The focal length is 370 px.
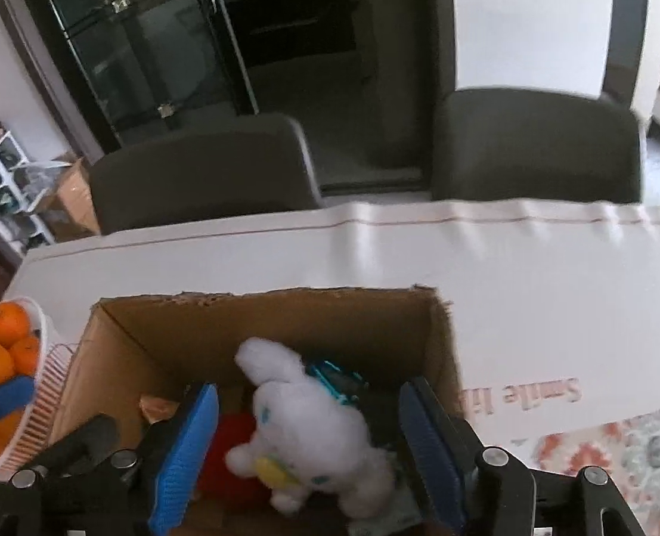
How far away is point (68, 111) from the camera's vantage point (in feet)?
3.84

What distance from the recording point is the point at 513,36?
0.91 meters

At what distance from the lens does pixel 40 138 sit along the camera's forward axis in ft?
3.98

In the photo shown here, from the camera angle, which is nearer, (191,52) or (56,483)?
(56,483)

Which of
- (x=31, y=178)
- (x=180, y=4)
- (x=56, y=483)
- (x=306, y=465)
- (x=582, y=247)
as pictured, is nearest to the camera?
(x=56, y=483)

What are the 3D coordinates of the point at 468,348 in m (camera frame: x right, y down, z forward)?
(0.132, 0.074, 0.324)

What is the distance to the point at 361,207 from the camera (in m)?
0.46

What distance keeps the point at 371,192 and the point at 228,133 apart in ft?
4.03

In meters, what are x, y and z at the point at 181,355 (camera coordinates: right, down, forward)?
(-0.117, 0.068, 0.268)

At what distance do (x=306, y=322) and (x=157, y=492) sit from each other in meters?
0.16

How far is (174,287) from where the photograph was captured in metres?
0.43

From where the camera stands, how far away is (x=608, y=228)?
0.39 meters

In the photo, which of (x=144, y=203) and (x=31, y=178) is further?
(x=31, y=178)

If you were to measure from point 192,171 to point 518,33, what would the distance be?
1.10 m

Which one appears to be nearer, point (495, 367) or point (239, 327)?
point (239, 327)

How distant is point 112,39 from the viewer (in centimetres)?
102.7

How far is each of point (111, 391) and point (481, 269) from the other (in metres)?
0.37

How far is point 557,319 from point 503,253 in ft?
0.32

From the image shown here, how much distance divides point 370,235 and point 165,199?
0.30 metres

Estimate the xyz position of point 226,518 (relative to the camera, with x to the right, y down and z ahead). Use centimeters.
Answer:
(-8.3, 20.5, 24.2)

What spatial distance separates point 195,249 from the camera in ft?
1.53

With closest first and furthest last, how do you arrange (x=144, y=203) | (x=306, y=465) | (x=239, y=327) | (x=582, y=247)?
1. (x=306, y=465)
2. (x=239, y=327)
3. (x=582, y=247)
4. (x=144, y=203)

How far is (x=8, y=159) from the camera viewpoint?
3.756 ft
